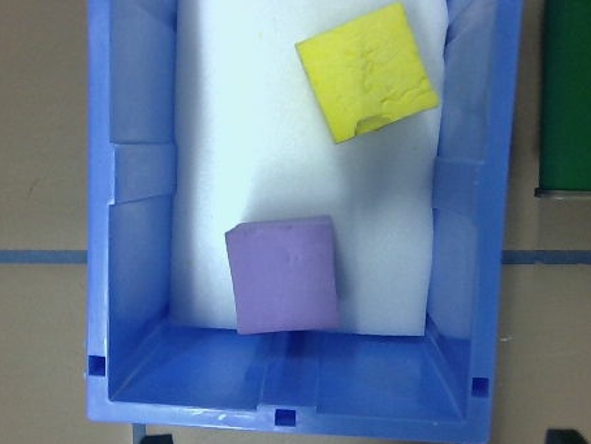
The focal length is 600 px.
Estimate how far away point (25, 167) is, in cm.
42.9
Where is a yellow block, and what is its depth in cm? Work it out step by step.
Location: (366, 72)
Edges: (313, 95), (418, 53)
Span in pixels = sqrt((418 - 313)^2 + (95 - 53)^2) = 113 px
Actual span ≈ 6.1 cm
Distance = focal length * actual span / span in pixels = 600 * 6.1 / 113 = 32.4 cm
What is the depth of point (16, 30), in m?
0.418
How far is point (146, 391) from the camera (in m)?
0.313
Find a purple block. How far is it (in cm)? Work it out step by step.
Location: (281, 275)
Edges: (279, 220), (286, 330)
Span in pixels = sqrt((286 - 279)^2 + (330 - 220)^2) = 110 px
Actual span ≈ 6.3 cm
Distance = focal length * actual span / span in pixels = 600 * 6.3 / 110 = 34.4 cm
